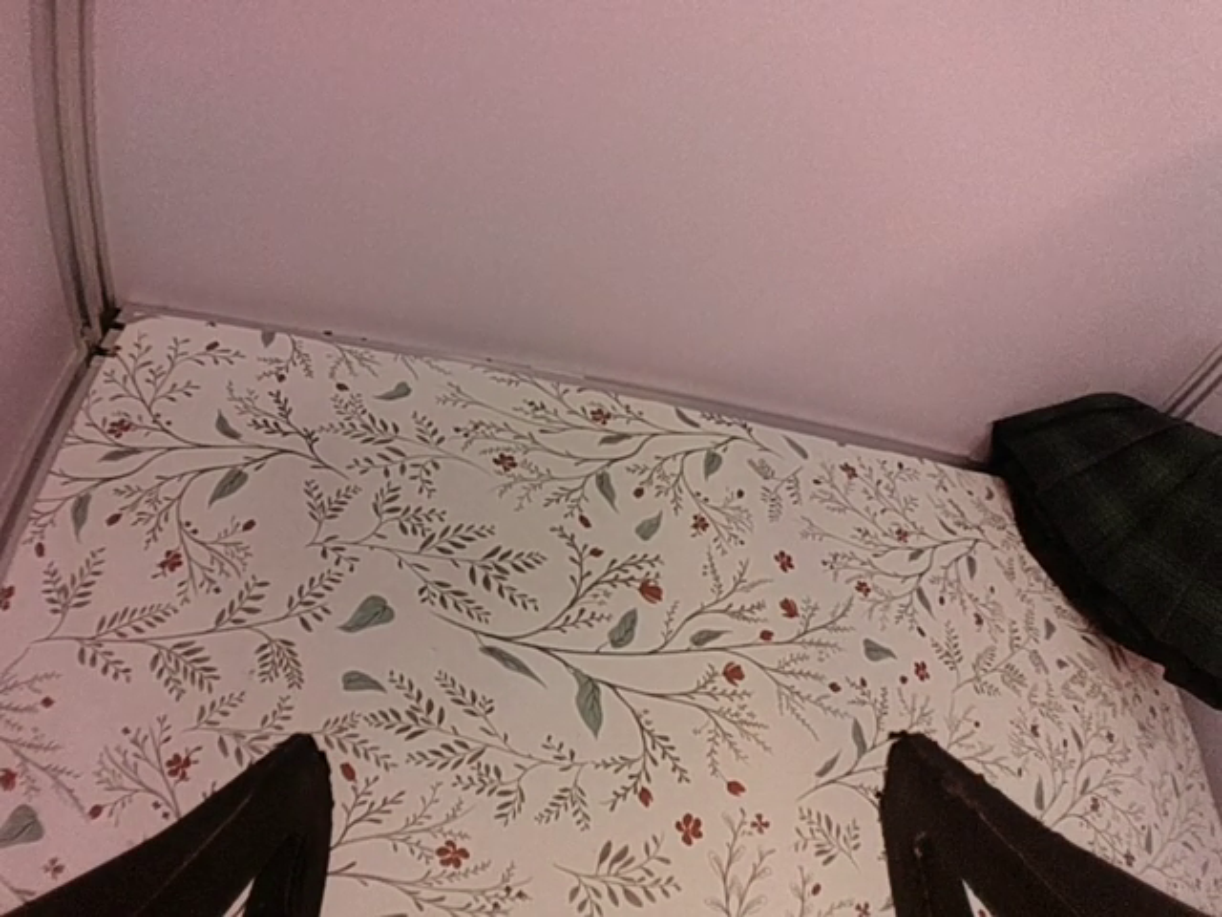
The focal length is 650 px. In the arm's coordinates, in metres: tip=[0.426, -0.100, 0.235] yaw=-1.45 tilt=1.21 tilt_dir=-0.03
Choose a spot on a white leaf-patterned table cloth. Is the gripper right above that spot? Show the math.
White leaf-patterned table cloth: pixel (600, 644)
Going straight down, the gripper lands at: (430, 870)
Error right in the picture ≈ 0.084 m
Error up in the picture ≈ 0.139 m
Picture right, in the arm's axes = (cos(yaw), sin(yaw)) = (cos(-1.45), sin(-1.45)) = (0.121, -0.993)
Picture up, in the arm's axes = (-sin(yaw), cos(yaw)) = (0.993, 0.121)
Move = error right × picture right + error up × picture up = 0.084 × (0.121, -0.993) + 0.139 × (0.993, 0.121) = (0.148, -0.067) m
New position = tip + move = (0.426, -0.100) + (0.148, -0.067) = (0.574, -0.167) m
Distance to move = √(0.148² + (-0.067)²) = 0.162 m
Lined up (within 0.02 m)? 0.162 ≥ 0.02, so no
